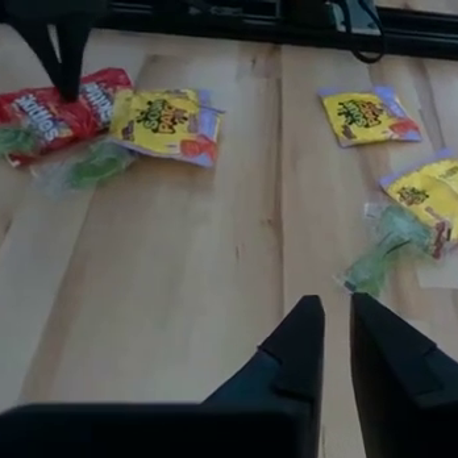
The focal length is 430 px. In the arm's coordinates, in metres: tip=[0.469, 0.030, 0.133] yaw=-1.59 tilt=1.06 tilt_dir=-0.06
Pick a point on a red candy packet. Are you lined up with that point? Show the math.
Red candy packet: at (65, 123)
Spot straight below the gripper: (283, 452)
Gap right in the image ≈ -0.175 m
Gap up in the image ≈ 0.229 m
Image right, in the arm's axes = (cos(yaw), sin(yaw)) = (cos(-1.59), sin(-1.59)) = (-0.019, -1.000)
Image up, in the arm's axes = (-sin(yaw), cos(yaw)) = (1.000, -0.019)
Move = gap right × image right + gap up × image up = -0.175 × (-0.019, -1.000) + 0.229 × (1.000, -0.019) = (0.232, 0.171) m
Target = tip + move = (0.469, 0.030) + (0.232, 0.171) = (0.701, 0.201) m
Length of the move = √(0.232² + 0.171²) = 0.288 m
Lined up (within 0.02 m)? 0.288 ≥ 0.02, so no
